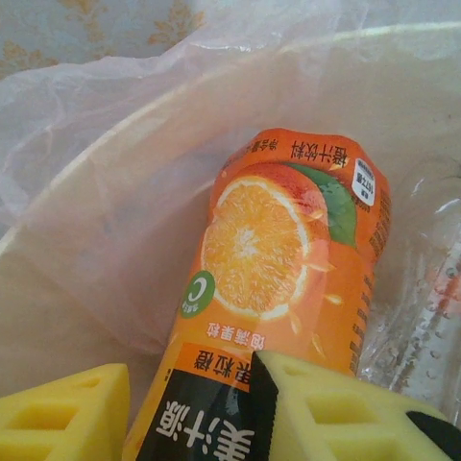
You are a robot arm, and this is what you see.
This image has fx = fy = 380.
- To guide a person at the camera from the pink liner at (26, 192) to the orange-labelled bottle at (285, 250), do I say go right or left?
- right
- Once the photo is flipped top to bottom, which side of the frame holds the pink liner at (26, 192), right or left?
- left
